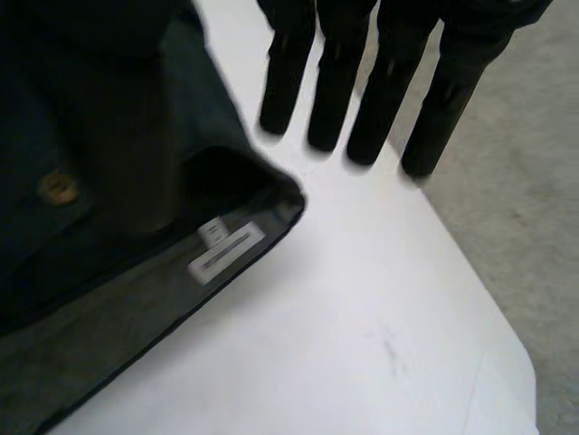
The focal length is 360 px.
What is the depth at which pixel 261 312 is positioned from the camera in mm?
254

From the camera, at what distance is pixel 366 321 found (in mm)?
334

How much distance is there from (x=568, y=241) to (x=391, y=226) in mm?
313

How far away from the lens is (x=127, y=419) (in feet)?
0.549

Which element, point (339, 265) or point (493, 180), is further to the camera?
point (493, 180)

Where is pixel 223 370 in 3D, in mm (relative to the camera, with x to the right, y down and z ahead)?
(-38, 93, 213)

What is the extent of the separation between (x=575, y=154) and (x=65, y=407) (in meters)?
0.674

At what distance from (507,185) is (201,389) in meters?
0.590

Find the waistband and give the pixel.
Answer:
[226, 209]

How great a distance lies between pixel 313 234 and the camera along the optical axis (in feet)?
1.139

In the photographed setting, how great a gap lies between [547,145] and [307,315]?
50.6 cm

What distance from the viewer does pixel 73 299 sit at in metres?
0.175

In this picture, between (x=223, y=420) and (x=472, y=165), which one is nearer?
(x=223, y=420)

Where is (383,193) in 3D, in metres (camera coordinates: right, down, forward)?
(0.142, -0.031, 0.524)

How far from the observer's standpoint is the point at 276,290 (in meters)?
0.276

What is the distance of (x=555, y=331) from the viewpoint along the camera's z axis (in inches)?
23.33

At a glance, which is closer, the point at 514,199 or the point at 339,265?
the point at 339,265

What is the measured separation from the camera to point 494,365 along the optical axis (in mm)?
486
